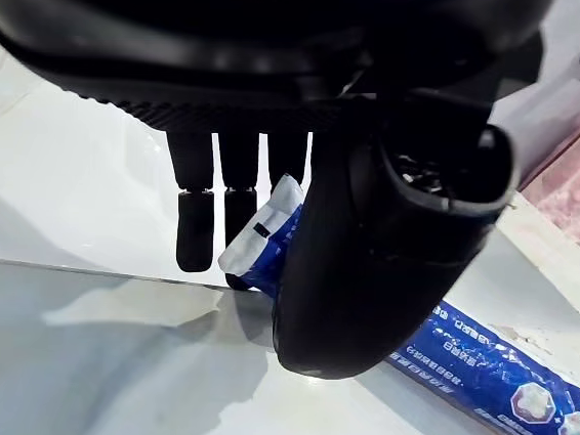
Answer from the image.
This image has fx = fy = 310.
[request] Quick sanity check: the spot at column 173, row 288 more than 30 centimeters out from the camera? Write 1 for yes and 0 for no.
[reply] 0
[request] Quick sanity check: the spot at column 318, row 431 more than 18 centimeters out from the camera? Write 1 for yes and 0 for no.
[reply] 0
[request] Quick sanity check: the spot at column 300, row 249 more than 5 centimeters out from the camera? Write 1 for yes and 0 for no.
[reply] 1
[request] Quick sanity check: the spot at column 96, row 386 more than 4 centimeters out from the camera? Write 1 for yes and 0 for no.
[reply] 1
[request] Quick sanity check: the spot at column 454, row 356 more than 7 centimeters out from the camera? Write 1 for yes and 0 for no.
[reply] 1
